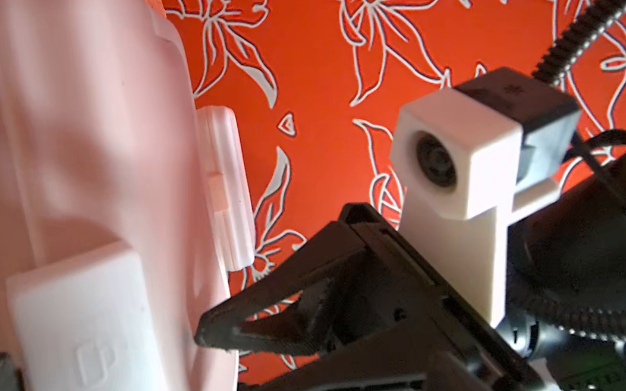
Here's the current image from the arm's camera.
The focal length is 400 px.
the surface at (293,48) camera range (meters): 0.754
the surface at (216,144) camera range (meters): 0.505
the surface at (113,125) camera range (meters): 0.103
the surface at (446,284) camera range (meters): 0.179
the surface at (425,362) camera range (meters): 0.158
